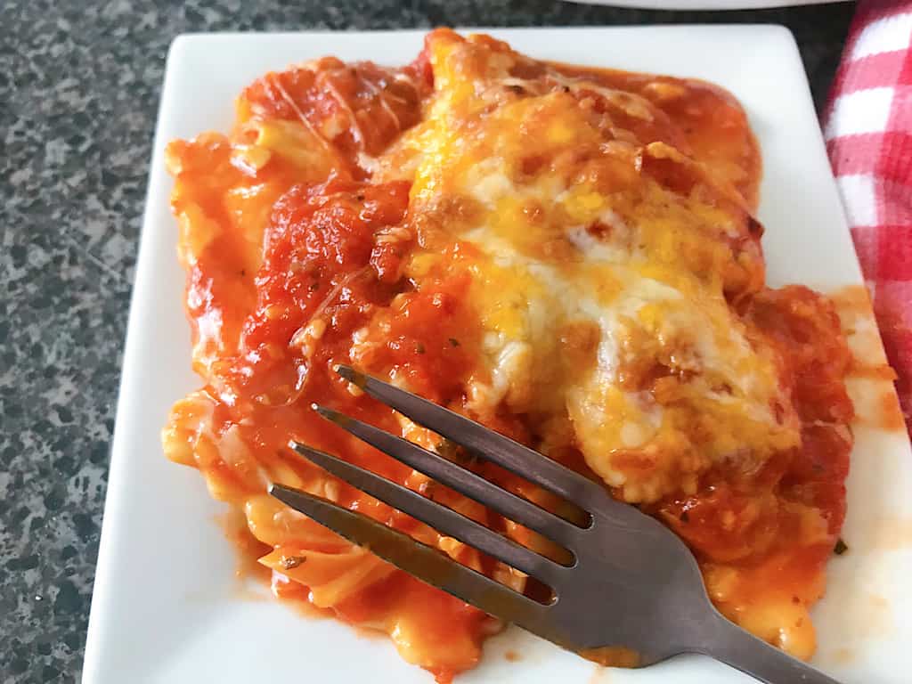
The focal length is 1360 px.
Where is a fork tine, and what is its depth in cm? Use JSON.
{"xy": [422, 561], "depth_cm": 20.6}
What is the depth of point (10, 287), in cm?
27.7
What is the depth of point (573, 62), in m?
0.279
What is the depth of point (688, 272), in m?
0.222
